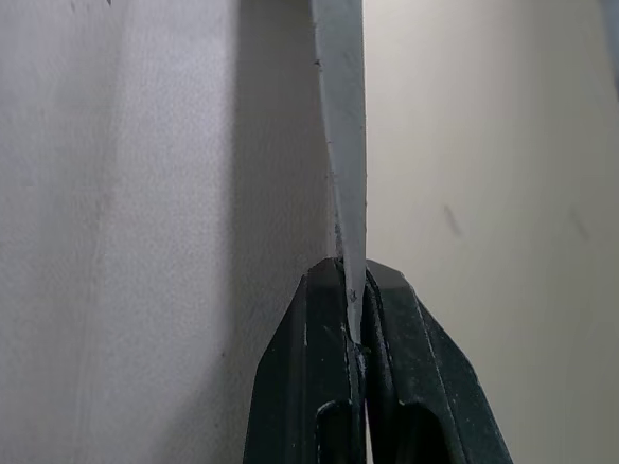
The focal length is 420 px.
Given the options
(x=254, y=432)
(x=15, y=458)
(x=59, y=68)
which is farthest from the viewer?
(x=59, y=68)

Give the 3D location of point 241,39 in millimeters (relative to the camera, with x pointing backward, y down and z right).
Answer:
(-123, -56, -20)

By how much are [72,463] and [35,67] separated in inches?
4.00

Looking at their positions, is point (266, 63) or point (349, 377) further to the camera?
point (266, 63)

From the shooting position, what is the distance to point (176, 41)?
0.12 m

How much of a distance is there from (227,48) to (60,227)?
0.221ft

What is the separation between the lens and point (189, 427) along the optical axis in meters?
0.09

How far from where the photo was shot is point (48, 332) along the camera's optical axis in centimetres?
9.6

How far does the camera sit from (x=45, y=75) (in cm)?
11.3

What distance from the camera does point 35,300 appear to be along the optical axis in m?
0.10

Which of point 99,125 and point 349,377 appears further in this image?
point 99,125

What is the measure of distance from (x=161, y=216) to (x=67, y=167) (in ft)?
0.09

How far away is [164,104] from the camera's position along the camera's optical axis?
0.378 ft

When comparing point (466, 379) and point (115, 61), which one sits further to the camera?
point (115, 61)

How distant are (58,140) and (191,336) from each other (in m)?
0.06

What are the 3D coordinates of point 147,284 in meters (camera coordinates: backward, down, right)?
(-0.102, 0.013, -0.040)

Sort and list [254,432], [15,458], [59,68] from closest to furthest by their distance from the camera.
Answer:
[254,432] < [15,458] < [59,68]

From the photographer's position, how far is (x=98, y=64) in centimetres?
11.6

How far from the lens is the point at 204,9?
124mm

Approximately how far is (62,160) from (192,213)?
3.7 centimetres

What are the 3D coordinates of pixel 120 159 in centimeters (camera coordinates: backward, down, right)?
(-11.0, -1.9, -5.0)

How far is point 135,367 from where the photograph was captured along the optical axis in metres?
0.10
